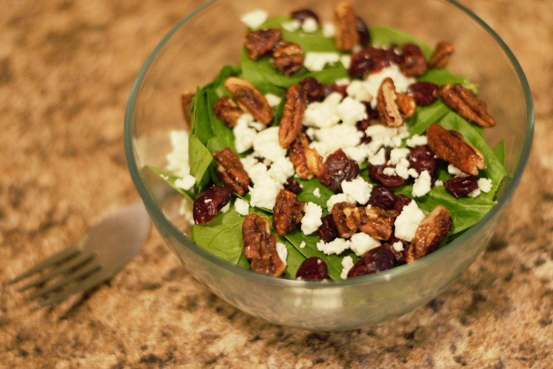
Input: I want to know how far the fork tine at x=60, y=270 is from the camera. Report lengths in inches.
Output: Measured from the camera, the fork tine at x=60, y=270 is 13 inches away.
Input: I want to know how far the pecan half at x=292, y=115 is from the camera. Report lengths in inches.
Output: Measured from the camera, the pecan half at x=292, y=115 is 13 inches away.
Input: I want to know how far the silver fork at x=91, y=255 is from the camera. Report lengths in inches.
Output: Measured from the camera, the silver fork at x=91, y=255 is 13 inches away.
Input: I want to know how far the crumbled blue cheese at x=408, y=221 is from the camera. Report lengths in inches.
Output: Measured from the camera, the crumbled blue cheese at x=408, y=221 is 12 inches away.
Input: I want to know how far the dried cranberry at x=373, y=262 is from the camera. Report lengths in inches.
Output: Measured from the camera, the dried cranberry at x=373, y=262 is 11 inches away.
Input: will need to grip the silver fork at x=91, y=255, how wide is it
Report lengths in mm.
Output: The silver fork at x=91, y=255 has a width of 24 millimetres.
